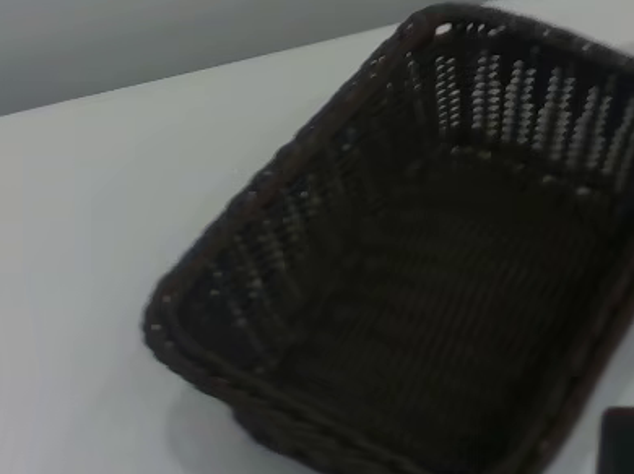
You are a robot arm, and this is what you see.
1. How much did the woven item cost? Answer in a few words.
Can't tell from the photo.
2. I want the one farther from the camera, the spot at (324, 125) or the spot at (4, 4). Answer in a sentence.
It would be the spot at (4, 4).
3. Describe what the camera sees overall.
A dark, woven rectangular basket with nothing visible inside sits on a plain white surface. A grey area is visible behind the surface, and a bit of something dark shows at the lower right edge. The picture is slightly blurry.
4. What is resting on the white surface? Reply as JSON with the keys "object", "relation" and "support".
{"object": "dark woven basket", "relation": "on", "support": "white surface"}
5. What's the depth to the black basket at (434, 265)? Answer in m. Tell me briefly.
Somewhere near 0.592 meters.
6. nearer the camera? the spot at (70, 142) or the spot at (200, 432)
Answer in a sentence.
The closer one is the spot at (200, 432).
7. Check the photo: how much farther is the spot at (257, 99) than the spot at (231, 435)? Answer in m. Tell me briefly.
By about 0.205 meters.
